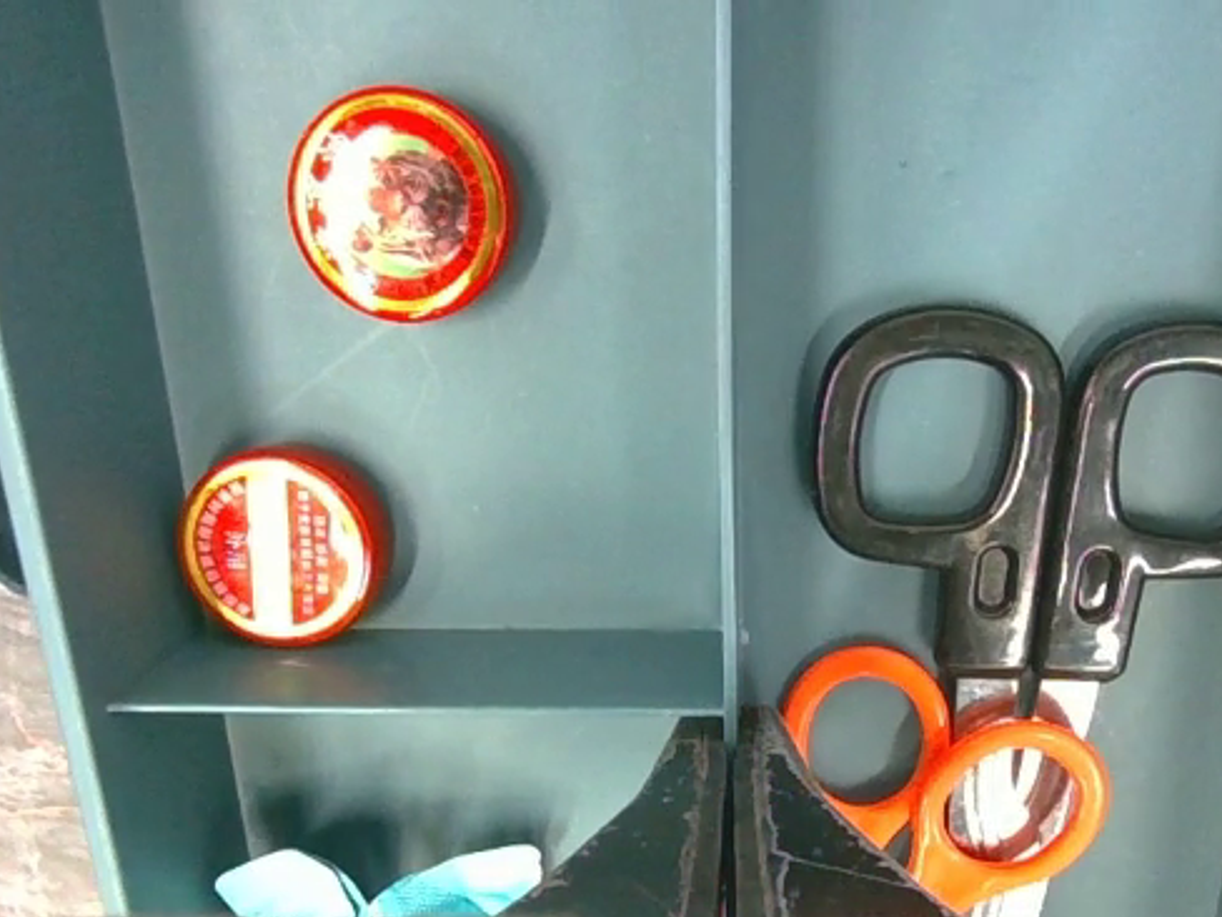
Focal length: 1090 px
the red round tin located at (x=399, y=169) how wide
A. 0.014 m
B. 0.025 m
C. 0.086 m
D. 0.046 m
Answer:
B
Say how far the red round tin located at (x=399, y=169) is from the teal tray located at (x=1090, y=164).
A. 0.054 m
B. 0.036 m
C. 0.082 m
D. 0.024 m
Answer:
C
